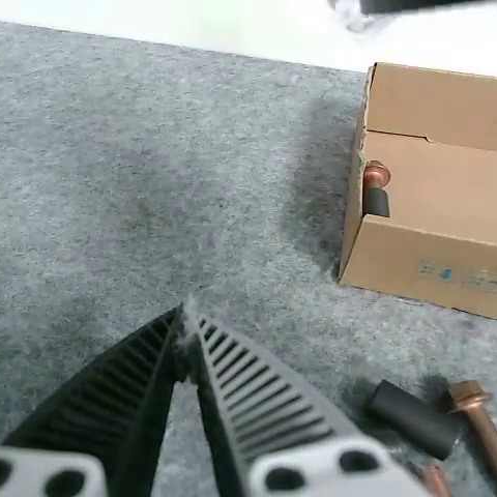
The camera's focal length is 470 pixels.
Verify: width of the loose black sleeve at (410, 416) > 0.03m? no
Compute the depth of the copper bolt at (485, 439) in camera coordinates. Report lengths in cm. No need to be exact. 19
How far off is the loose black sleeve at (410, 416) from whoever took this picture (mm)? 186
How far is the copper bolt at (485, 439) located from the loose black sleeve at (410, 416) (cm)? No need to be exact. 3
